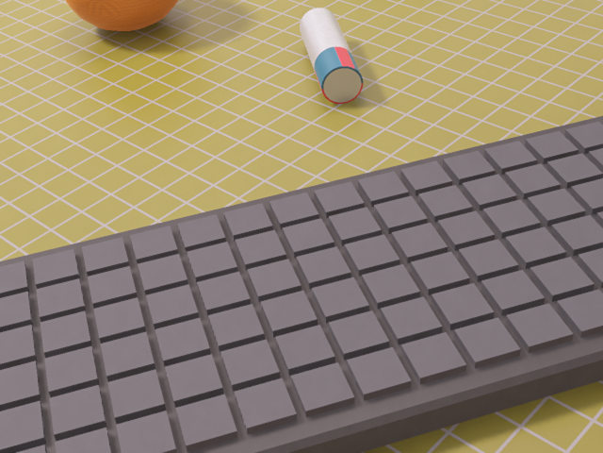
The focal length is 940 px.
The real-world width of the battery is close to 0.020 m.
